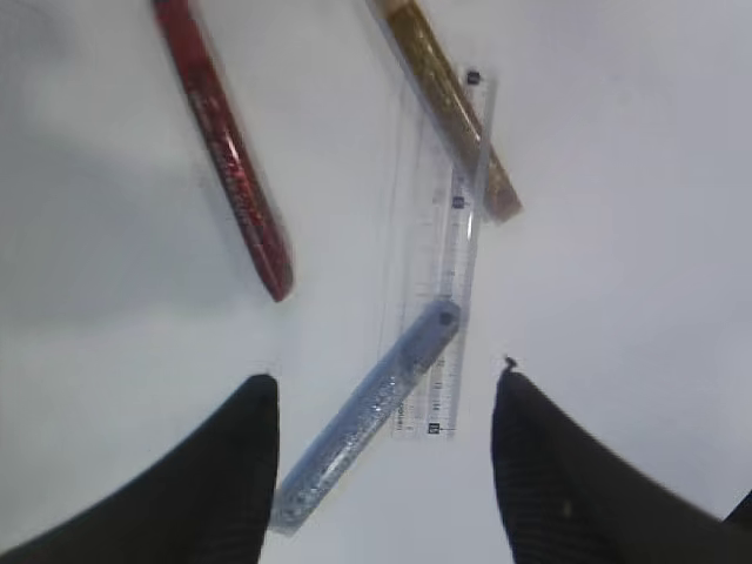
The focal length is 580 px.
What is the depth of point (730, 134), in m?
0.261
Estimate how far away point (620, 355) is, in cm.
27.3
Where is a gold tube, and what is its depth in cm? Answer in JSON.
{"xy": [452, 99], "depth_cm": 23.5}
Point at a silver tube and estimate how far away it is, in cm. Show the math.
Pixel: (366, 416)
Edge pixels: (270, 528), (455, 302)
Apparent size = sqrt((455 - 270)^2 + (528 - 302)^2) = 292 px
True size: about 13.4 cm
Depth = focal length * true size / apparent size = 580 * 13.4 / 292 = 26.6 cm
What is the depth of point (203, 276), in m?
0.250
